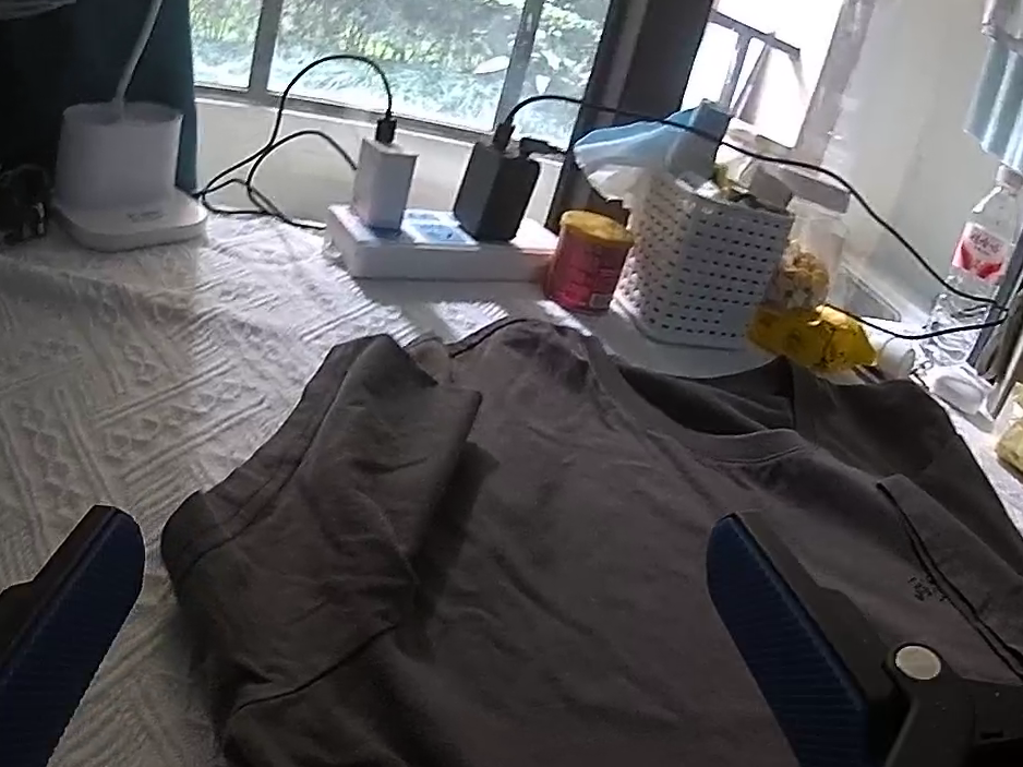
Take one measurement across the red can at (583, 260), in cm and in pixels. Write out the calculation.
Real size ≈ 5.0 cm
Edge pixels: (554, 251), (619, 273)
Size in the image = √((619 - 554)² + (273 - 251)²) = 69 px
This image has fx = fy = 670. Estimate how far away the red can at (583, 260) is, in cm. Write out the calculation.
Depth = focal length · real size / size in the image = 670 · 5.0 / 69 = 48.6 cm
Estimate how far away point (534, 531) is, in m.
0.262
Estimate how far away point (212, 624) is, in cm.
17.9
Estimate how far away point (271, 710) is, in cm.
16.3
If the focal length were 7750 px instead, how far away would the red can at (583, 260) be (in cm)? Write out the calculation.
Depth = focal length · real size / size in the image = 7750 · 5.0 / 69 = 561.6 cm
